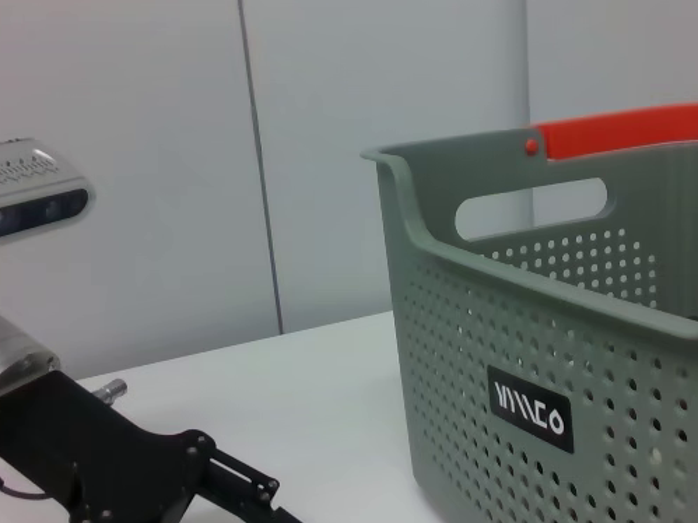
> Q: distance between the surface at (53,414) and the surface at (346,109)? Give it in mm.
483 mm
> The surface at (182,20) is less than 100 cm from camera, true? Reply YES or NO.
YES
